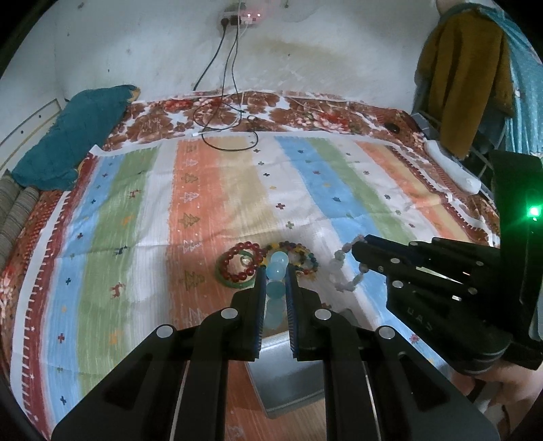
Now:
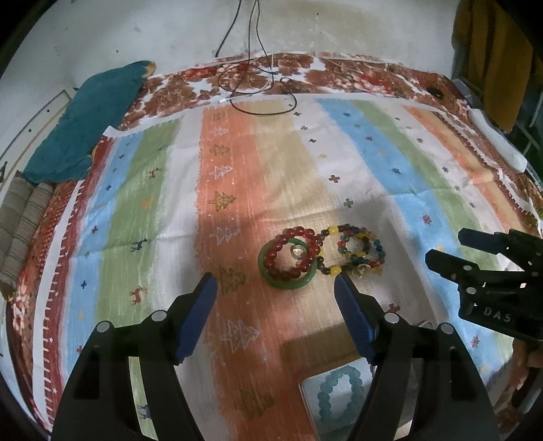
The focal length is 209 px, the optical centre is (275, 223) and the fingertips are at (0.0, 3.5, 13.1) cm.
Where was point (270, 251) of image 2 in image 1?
[223, 259]
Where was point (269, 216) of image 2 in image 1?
[225, 234]
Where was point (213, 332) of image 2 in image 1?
[178, 317]
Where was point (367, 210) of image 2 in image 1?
[304, 231]
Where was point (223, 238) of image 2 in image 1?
[188, 248]
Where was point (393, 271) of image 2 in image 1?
[325, 279]
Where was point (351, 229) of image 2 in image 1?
[289, 245]
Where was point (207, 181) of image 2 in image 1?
[178, 204]
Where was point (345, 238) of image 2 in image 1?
[285, 252]
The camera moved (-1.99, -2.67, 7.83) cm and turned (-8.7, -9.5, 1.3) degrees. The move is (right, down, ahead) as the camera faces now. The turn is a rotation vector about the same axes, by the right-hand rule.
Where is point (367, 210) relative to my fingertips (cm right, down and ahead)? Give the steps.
Match in image 1: (304, 231)
Lens distortion: too large to triangulate
Depth by eye ≈ 29.8 cm
Right of the camera ≈ 14.0 cm
Down from the camera ≈ -2.1 cm
From the fingertips = (right, down, depth) - fingertips = (14.0, -2.1, 29.8) - (0.0, 3.5, 13.1) = (14.0, -5.6, 16.7) cm
Between the fingers? no
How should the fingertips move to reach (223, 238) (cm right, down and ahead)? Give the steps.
Match in image 1: (188, 248)
Lens distortion: too large to triangulate
Depth by eye ≈ 27.5 cm
Right of the camera ≈ -7.0 cm
Down from the camera ≈ 1.9 cm
From the fingertips = (right, down, depth) - fingertips = (-7.0, 1.9, 27.5) - (0.0, 3.5, 13.1) = (-7.0, -1.6, 14.4) cm
Between the fingers? no
